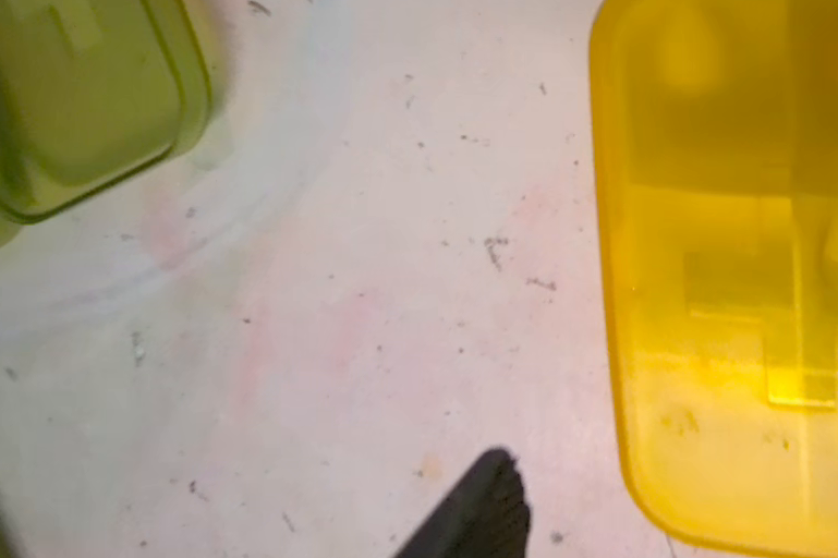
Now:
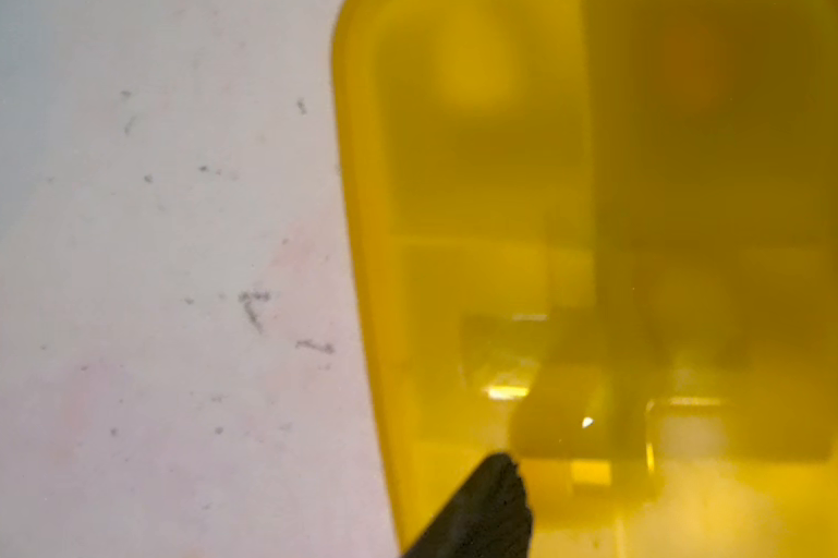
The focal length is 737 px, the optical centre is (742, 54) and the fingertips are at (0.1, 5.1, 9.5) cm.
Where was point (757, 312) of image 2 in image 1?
out of view
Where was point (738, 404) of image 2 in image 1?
out of view
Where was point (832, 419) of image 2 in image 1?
out of view
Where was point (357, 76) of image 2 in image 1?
[608, 63]
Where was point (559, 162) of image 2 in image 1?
[766, 133]
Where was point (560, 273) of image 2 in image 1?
[766, 219]
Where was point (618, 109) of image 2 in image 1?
[813, 87]
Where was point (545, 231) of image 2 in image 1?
[753, 187]
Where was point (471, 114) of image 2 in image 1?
[686, 95]
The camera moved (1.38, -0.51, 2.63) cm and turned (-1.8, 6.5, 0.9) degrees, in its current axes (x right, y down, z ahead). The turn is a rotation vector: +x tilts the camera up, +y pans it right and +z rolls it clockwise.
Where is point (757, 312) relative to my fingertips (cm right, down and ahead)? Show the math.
Match in image 1: out of view, so can't triangulate
Depth by eye ≈ 9.3 cm
Right of the camera ≈ 0.2 cm
Down from the camera ≈ 3.0 cm
Offset = (right, down, depth) - fingertips = (0.2, 3.0, 9.3) - (0.1, 5.1, 9.5) = (0.1, -2.1, -0.2) cm
Between the fingers? no
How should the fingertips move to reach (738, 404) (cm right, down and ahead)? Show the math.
Match in image 1: out of view, so can't triangulate
Depth by eye ≈ 9.5 cm
Right of the camera ≈ -0.1 cm
Down from the camera ≈ 4.2 cm
Offset = (right, down, depth) - fingertips = (-0.1, 4.2, 9.5) - (0.1, 5.1, 9.5) = (-0.2, -0.9, 0.0) cm
Between the fingers? yes
